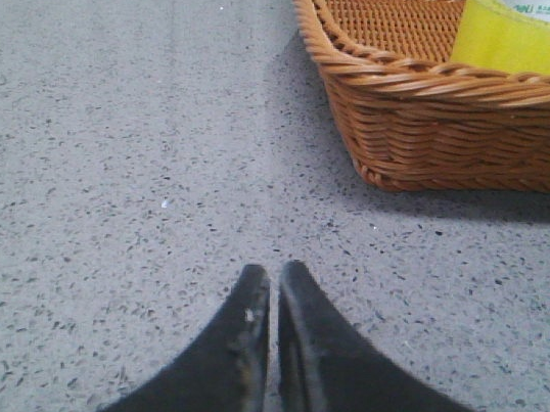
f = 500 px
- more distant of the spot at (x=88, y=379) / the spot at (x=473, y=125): spot at (x=473, y=125)
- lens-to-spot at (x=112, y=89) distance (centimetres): 28.3
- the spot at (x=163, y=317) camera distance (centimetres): 16.2
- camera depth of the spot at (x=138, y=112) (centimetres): 26.5
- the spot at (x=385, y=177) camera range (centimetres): 22.1
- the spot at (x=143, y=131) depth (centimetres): 25.0
